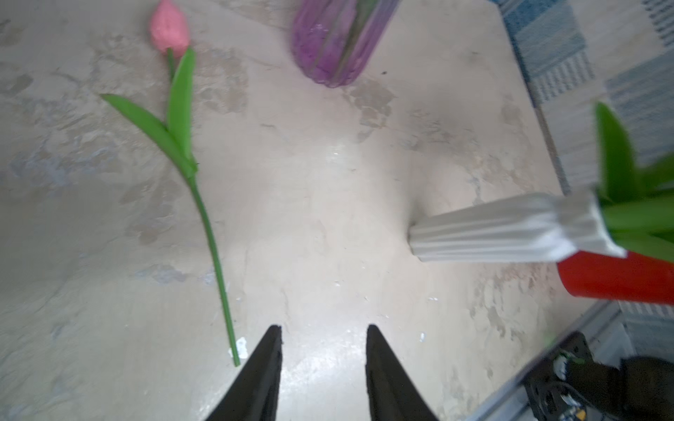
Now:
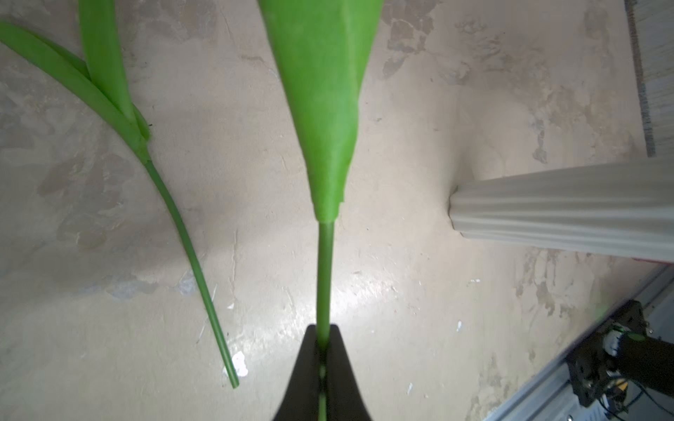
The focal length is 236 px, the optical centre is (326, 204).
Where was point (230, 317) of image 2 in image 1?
[238, 307]
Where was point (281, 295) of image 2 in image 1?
[277, 293]
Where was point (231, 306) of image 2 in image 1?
[239, 298]
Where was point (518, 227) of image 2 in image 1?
[452, 246]
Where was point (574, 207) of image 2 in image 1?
[479, 227]
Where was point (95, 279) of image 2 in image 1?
[145, 266]
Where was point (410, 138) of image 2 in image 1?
[377, 184]
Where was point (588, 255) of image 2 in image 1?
[529, 286]
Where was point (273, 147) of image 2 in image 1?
[279, 184]
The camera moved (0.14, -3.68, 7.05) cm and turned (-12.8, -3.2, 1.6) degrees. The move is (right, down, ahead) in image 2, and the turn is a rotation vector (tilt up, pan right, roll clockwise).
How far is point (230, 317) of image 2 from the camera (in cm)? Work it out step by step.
Same point in image 1: (238, 307)
Lens distortion: small
With the camera's turn undone = (238, 307) rotated by (12.8, 3.2, -1.6) degrees = (260, 250)
Parallax in y = 250 - 317 = -67 px
Pixels from centre = 250 - 204 = 46 px
Depth = (focal length * move down - pixels from centre * move ahead) / parallax = (236 * (-3.68) - 46 * 7.05) / (-67) = (-868.48 - 324.3) / (-67) = -1192.78 / (-67) = 17.8 cm
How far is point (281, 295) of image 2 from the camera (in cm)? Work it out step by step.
Same point in image 1: (277, 293)
Lens distortion: small
With the camera's turn undone = (277, 293) rotated by (12.8, 3.2, -1.6) degrees = (295, 237)
Parallax in y = 237 - 295 = -58 px
Pixels from centre = 237 - 204 = 33 px
Depth = (focal length * move down - pixels from centre * move ahead) / parallax = (236 * (-3.68) - 33 * 7.05) / (-58) = (-868.48 - 232.65) / (-58) = -1101.13 / (-58) = 19.0 cm
